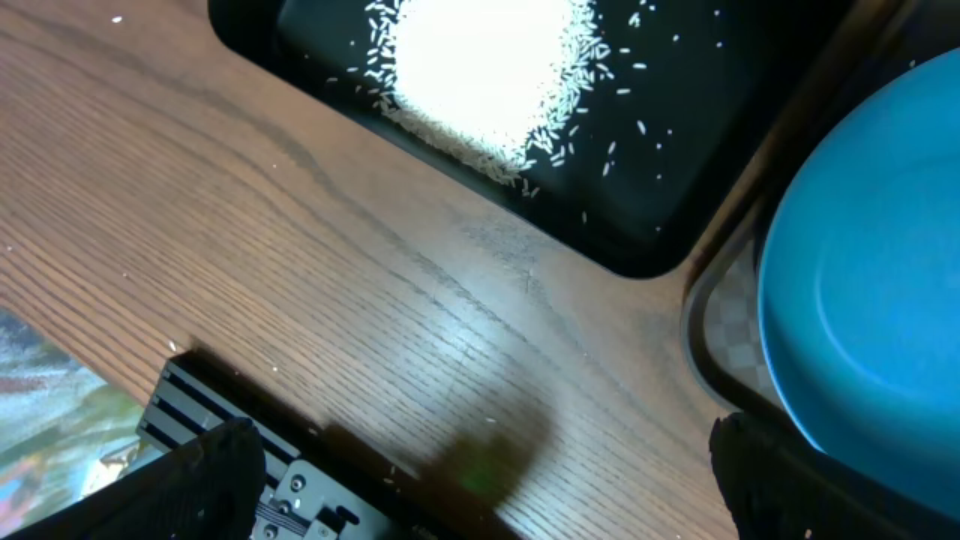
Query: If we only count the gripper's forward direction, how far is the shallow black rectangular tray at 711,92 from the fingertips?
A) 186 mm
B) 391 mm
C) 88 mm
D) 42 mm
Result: A
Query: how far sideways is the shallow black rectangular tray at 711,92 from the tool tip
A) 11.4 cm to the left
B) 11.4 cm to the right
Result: B
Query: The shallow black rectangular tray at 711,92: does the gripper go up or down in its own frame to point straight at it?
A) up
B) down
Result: A
